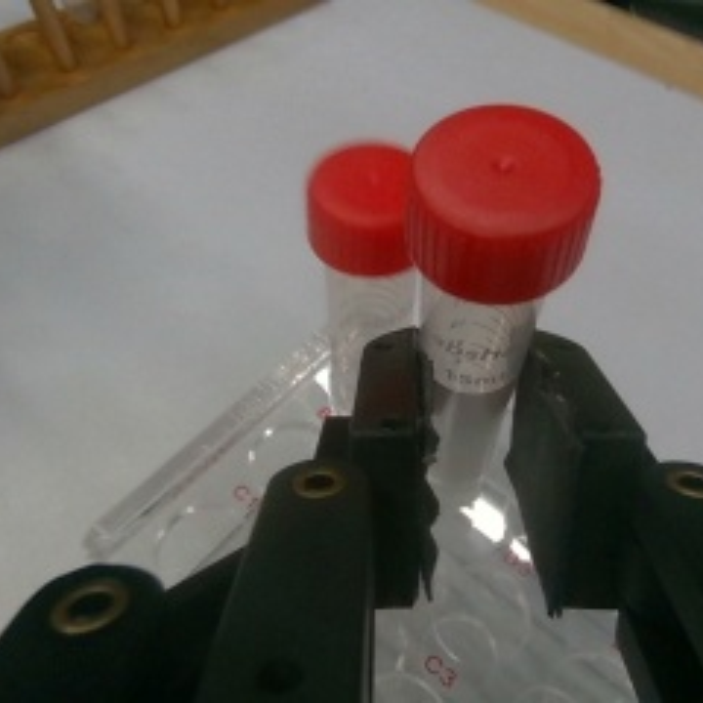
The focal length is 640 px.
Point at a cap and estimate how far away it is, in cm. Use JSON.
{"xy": [505, 197], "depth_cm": 5.6}
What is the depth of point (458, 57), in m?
0.354
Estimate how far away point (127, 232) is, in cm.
26.5
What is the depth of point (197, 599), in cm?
6.6
